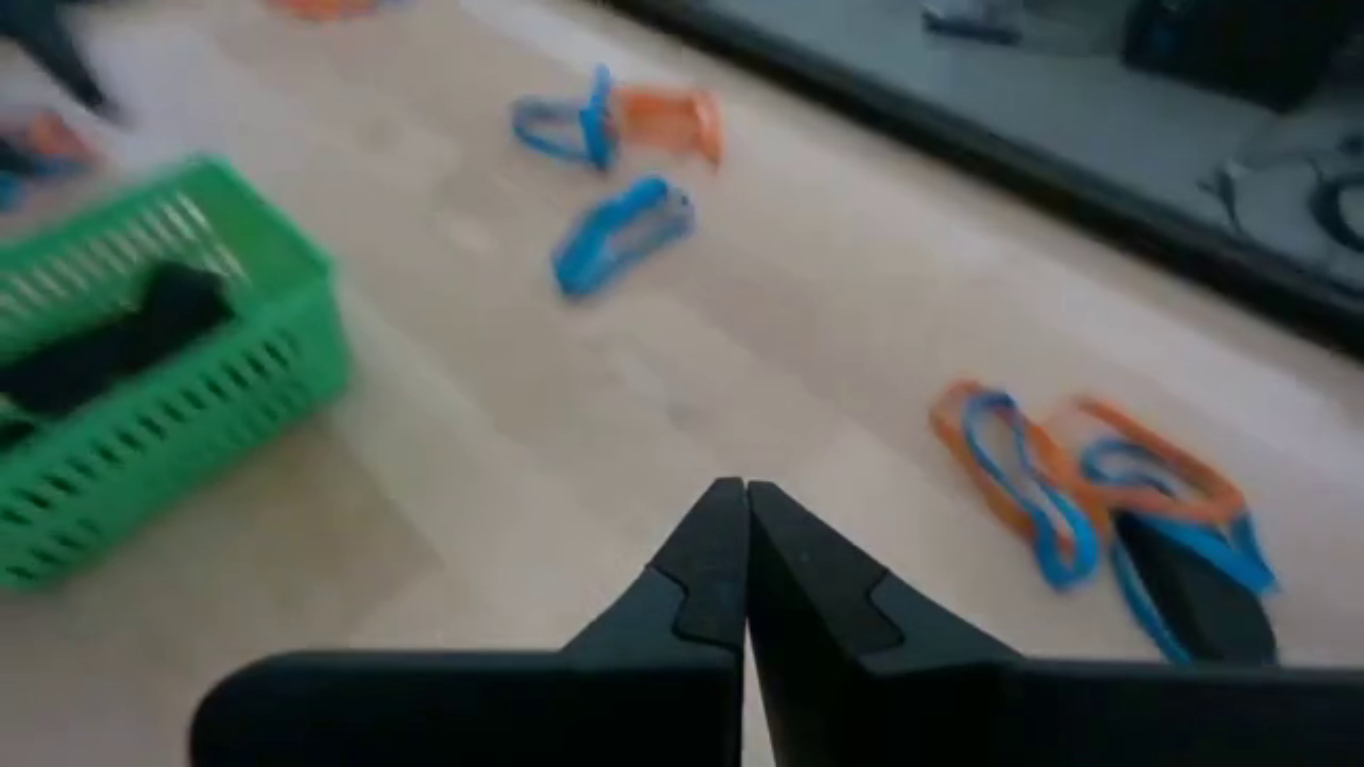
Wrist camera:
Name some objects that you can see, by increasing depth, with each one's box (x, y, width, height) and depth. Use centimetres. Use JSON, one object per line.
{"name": "blue strap", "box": [1081, 439, 196, 226], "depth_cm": 19.9}
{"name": "green plastic basket", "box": [0, 158, 350, 430], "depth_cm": 21.3}
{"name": "blue strap", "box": [963, 392, 137, 198], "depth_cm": 21.4}
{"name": "orange and blue strap", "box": [1059, 396, 188, 130], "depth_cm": 21.6}
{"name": "orange and blue strap", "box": [953, 390, 149, 200], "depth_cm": 21.7}
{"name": "black cloth item", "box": [0, 262, 232, 185], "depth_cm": 26.5}
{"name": "blue strap", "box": [554, 177, 141, 121], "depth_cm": 33.4}
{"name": "black cable", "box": [1200, 149, 134, 90], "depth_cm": 157.7}

